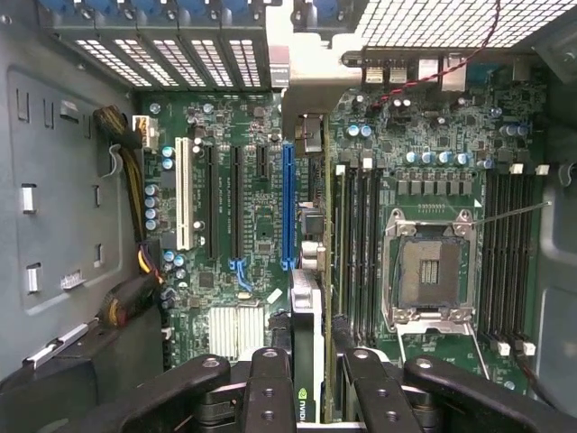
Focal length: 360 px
Query: What is the true 3D distance from the spot at (x=17, y=140) to the motherboard seen at (x=243, y=225)? Round it. Answer in a sentence.
Result: The spot at (x=17, y=140) and the motherboard seen at (x=243, y=225) sit about 6 inches from each other.
Query: Looking at this photo, what's the depth of the gpu seen at (x=306, y=311)? Round it. Answer in a sentence.
Result: In camera coordinates, the gpu seen at (x=306, y=311) has a depth of 5 inches.
Query: Between the motherboard seen at (x=243, y=225) and the spot at (x=89, y=51), which is further from where the shot was taken? Answer in a sentence.
Result: Of the spot at (x=89, y=51) and the motherboard seen at (x=243, y=225), the more distant from the viewpoint is the motherboard seen at (x=243, y=225).
Query: From the viewpoint of this shot, is the spot at (x=50, y=170) under 5 inches away? True or false?
Result: false
Query: Which has the larger depth value, the spot at (x=17, y=140) or the spot at (x=564, y=195)? Answer in a sentence.
Result: Of the spot at (x=17, y=140) and the spot at (x=564, y=195), the more distant from the viewpoint is the spot at (x=564, y=195).
Query: how far away is the spot at (x=121, y=196) from the camera in this shot
Round it. Answer in a sentence.
Result: The distance from the camera to the spot at (x=121, y=196) is 10 inches.
Query: Going by depth from the camera, is the spot at (x=482, y=113) the nearer one relative to the spot at (x=17, y=284)? True or false?
Result: false
